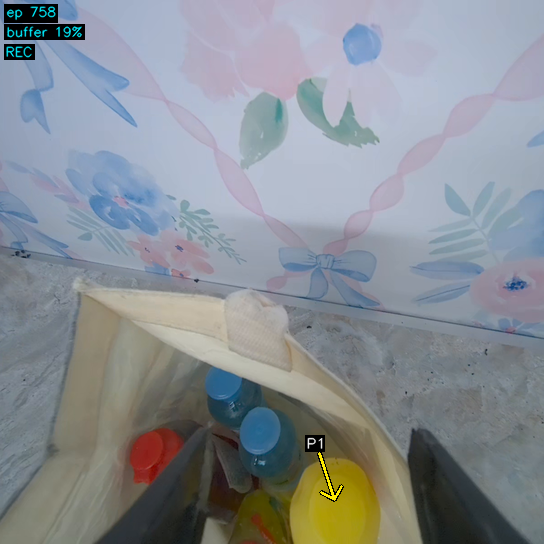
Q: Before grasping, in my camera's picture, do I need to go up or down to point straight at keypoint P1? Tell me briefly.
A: Looks like down.
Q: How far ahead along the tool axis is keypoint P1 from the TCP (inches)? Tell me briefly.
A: Still 1.1 in.
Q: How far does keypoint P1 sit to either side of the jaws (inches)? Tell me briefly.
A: Should be 0.3 in right.
